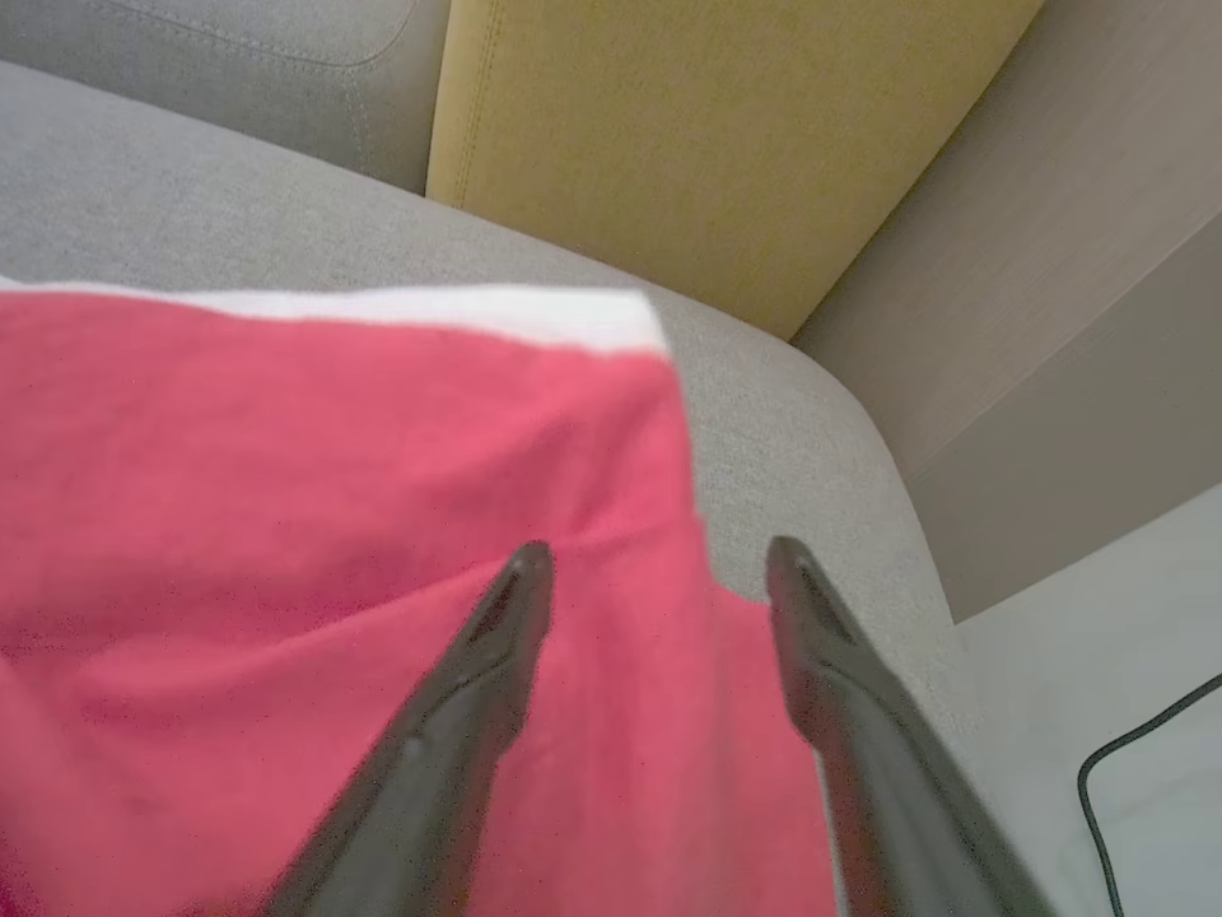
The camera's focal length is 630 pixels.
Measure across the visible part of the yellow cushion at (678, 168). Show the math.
True size ≈ 32.4 cm
Endpoints: (429, 168), (922, 168)
Size in pixels = 922 − 429 = 493 px
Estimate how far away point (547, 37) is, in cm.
33.1
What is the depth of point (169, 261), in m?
0.205
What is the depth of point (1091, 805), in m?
0.454
